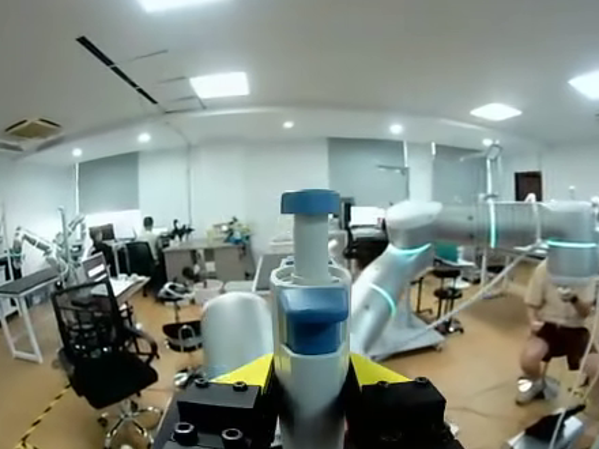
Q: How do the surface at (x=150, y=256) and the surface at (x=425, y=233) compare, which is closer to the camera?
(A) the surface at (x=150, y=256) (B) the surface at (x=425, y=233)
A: (B) the surface at (x=425, y=233)
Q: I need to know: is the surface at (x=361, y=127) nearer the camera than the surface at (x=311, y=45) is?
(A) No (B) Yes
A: (A) No
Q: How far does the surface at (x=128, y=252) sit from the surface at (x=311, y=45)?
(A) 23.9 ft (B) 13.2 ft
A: (B) 13.2 ft
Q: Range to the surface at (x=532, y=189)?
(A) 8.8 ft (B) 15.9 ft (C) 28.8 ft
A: (B) 15.9 ft
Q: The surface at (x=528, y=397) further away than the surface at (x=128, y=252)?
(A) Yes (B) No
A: (B) No
